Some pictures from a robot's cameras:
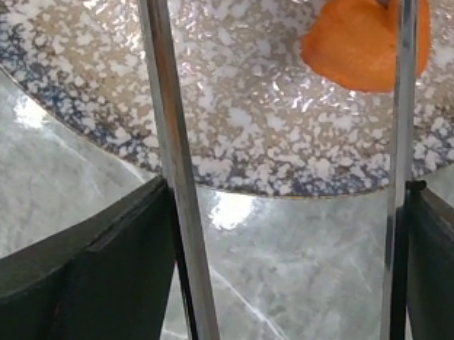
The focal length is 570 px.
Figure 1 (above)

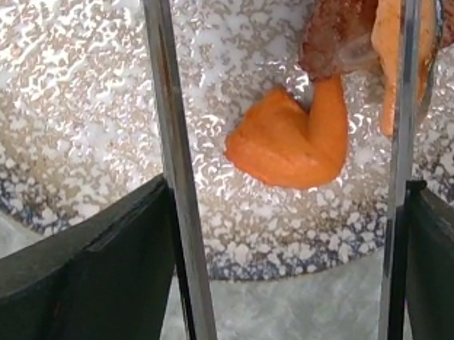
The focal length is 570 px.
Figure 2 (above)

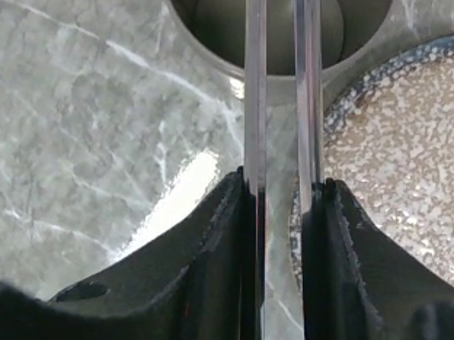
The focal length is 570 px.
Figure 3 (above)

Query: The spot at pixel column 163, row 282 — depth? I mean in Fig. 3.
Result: 8 cm
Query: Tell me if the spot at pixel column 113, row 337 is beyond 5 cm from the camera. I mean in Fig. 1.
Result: yes
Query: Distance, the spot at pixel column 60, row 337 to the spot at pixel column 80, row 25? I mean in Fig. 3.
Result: 38 cm
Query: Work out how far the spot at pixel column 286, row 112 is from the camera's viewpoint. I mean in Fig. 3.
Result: 39 cm
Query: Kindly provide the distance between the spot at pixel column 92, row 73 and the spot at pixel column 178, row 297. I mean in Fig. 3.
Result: 34 cm
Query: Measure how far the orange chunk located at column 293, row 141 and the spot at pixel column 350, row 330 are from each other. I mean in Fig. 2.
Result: 13 cm
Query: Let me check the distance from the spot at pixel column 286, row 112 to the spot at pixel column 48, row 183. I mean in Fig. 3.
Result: 17 cm
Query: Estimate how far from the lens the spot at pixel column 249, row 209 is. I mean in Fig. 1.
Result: 27 cm
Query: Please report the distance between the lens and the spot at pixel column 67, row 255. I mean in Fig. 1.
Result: 10 cm
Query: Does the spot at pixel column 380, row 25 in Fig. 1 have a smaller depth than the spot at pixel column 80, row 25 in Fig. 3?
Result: yes
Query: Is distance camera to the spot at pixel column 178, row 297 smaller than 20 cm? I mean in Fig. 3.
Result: yes
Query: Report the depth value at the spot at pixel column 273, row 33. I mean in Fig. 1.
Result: 22 cm
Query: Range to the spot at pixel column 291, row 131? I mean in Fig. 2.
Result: 23 cm
